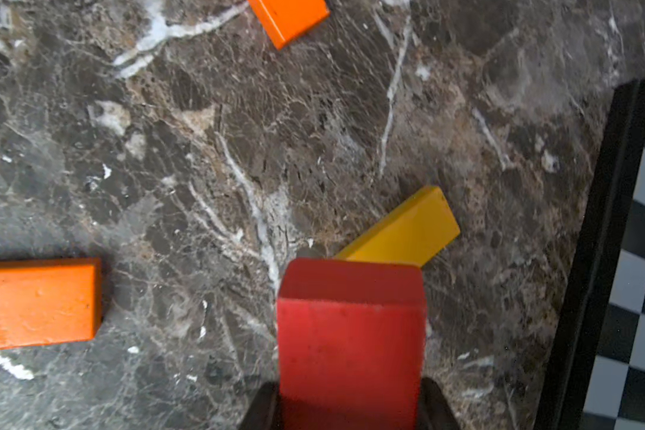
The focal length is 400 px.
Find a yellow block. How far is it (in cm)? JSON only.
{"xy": [419, 228], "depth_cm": 21.5}
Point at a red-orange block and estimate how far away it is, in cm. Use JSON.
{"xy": [352, 307], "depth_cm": 7.6}
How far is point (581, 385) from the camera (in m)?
0.247
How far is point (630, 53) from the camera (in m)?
0.297
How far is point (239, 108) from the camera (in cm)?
19.4
